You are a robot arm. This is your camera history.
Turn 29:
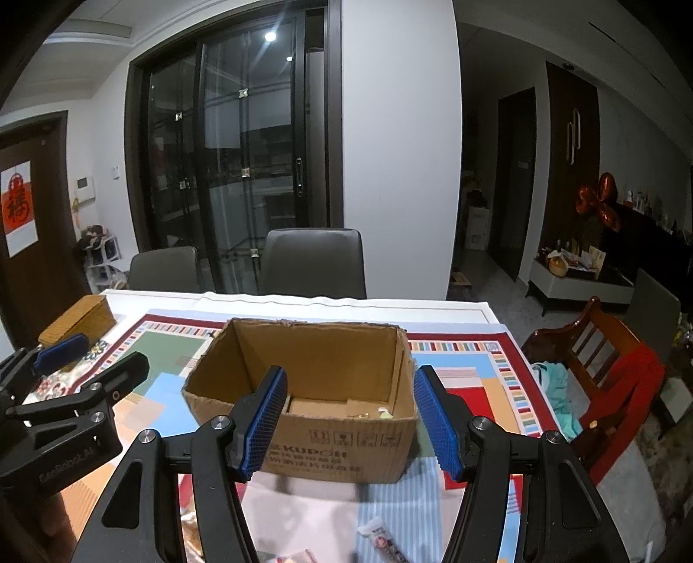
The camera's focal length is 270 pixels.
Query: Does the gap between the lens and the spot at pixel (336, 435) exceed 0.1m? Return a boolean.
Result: True
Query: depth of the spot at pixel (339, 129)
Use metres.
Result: About 1.119m.
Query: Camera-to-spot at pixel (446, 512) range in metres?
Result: About 0.227m.
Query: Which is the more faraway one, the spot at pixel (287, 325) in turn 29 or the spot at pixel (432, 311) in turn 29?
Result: The spot at pixel (432, 311) in turn 29.
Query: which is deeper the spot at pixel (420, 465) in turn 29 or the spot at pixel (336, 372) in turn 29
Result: The spot at pixel (336, 372) in turn 29.
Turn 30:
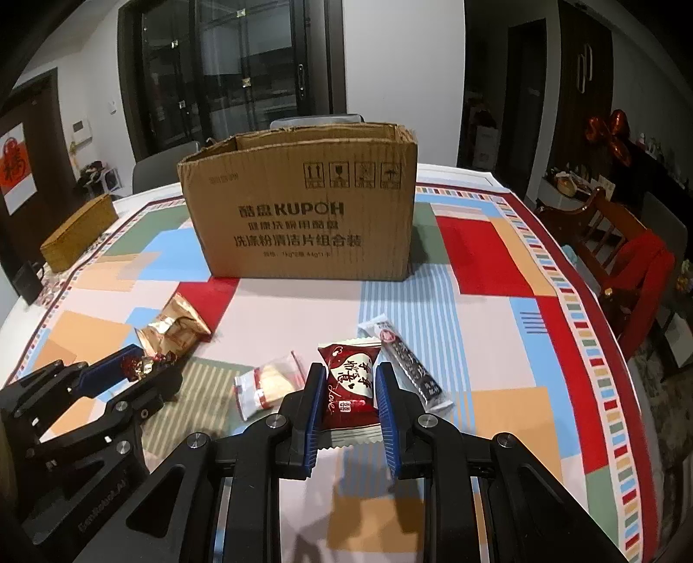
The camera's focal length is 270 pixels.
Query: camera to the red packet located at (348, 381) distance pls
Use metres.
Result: About 0.113m.
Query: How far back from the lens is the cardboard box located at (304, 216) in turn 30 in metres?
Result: About 0.236m.
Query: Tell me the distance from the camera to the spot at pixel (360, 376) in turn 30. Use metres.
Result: About 0.115m.
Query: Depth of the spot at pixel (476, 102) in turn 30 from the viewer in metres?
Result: About 2.516m.
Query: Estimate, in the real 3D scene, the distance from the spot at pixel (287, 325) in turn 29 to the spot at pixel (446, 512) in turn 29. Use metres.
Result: About 0.317m.
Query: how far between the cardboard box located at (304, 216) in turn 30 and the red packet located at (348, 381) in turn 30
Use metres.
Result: About 0.171m.
